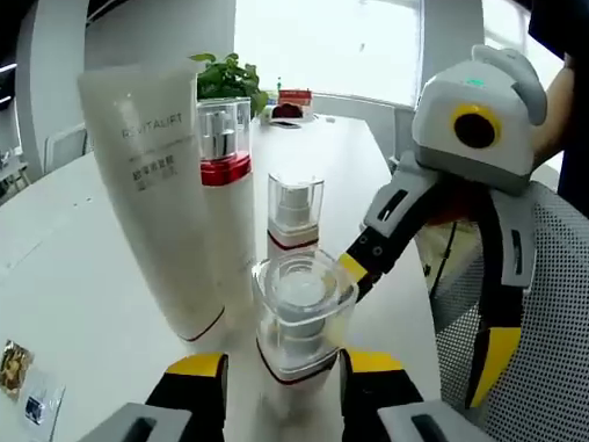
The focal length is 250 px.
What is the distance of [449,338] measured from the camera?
0.19 meters

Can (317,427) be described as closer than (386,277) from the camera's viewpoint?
Yes

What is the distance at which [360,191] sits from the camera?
0.45m

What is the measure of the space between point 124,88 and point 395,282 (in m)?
0.27

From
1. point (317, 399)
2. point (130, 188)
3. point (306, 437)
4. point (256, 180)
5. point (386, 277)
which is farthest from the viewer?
point (256, 180)

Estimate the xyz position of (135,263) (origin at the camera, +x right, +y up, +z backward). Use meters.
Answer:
(-0.184, -0.047, -0.238)

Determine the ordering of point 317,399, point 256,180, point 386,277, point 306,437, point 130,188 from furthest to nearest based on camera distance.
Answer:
point 256,180 > point 386,277 > point 317,399 > point 306,437 > point 130,188

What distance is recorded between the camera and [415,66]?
1.76 meters

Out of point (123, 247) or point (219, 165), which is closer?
point (219, 165)

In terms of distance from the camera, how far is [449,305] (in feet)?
0.69

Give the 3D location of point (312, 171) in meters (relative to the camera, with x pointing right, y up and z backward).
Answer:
(0.039, 0.109, -0.527)

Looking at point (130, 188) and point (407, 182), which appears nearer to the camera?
point (130, 188)

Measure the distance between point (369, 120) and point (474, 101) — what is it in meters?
2.26

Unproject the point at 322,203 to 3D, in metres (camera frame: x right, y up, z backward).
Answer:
(0.045, 0.028, -0.390)

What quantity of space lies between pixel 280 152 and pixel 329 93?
1.78 meters

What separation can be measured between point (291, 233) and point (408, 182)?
8.5 centimetres

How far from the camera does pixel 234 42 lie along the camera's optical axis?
190.2 cm

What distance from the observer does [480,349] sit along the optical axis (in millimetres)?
90

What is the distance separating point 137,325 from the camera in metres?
0.17

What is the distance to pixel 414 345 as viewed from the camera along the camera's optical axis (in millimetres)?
175

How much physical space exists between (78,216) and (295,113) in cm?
125.9

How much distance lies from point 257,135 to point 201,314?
31.79 inches

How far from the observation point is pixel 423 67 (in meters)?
1.69
